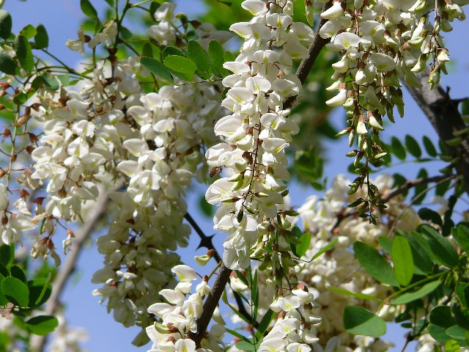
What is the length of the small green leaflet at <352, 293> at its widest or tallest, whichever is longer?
Approx. 2.9 cm.
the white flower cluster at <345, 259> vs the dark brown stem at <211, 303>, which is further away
The white flower cluster.
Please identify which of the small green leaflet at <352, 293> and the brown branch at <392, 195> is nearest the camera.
The small green leaflet.
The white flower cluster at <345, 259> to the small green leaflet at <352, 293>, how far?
Approx. 24.9 cm.
